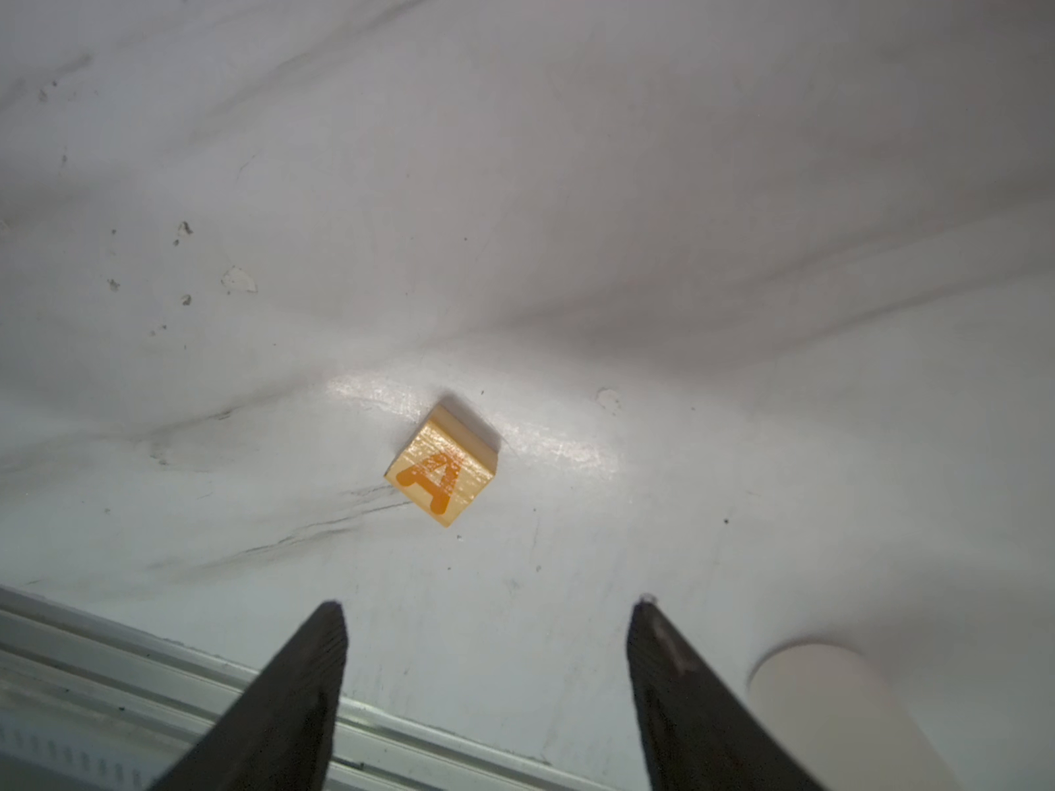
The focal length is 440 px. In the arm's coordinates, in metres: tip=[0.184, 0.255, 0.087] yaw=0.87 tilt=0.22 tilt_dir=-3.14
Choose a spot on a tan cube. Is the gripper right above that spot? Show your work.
Tan cube: at (441, 470)
Going straight down, the gripper lands at: (510, 456)
Error right in the image ≈ -0.023 m
Error up in the image ≈ 0.001 m
Image right, in the arm's axes = (cos(yaw), sin(yaw)) = (cos(0.87), sin(0.87)) = (0.645, 0.764)
Image up, in the arm's axes = (-sin(yaw), cos(yaw)) = (-0.764, 0.645)
Move = error right · image right + error up · image up = -0.023 · (0.645, 0.764) + 0.001 · (-0.764, 0.645) = (-0.016, -0.017) m
Goal = tip + move = (0.184, 0.255) + (-0.016, -0.017) = (0.168, 0.238) m
Length of the move = √((-0.016)² + (-0.017)²) = 0.023 m
Lined up (within 0.02 m)? 0.023 ≥ 0.02, so no
